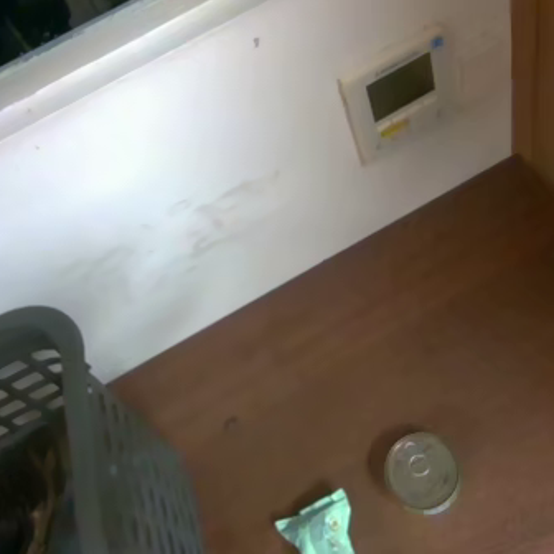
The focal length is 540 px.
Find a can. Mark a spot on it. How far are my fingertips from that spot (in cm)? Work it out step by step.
Where the fingertips would meet: pixel (338, 451), depth ≈ 9.5 cm
Can: pixel (422, 478), depth ≈ 53.0 cm
Ahead = object depth - fingertip depth = 53.0 - 9.5 = 43.5 cm
Right of the fingertips ≈ 8.3 cm
Down from the fingertips ≈ 18.7 cm
Total distance = sqrt(ahead^2 + right^2 + down^2) = sqrt(43.5^2 + 8.3^2 + 18.7^2) = 48.1 cm
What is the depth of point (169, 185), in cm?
54.8
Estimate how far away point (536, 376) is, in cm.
59.2
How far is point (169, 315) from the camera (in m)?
0.686
